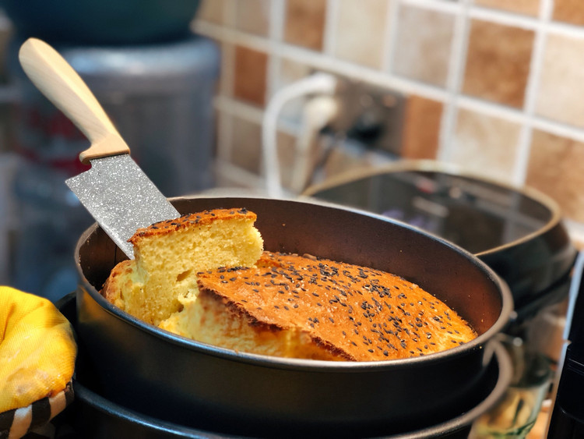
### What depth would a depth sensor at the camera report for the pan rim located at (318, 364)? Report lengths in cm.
55.5 centimeters.

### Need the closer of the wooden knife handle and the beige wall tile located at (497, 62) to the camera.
The wooden knife handle.

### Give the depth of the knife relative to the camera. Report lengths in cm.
68.7 centimeters.

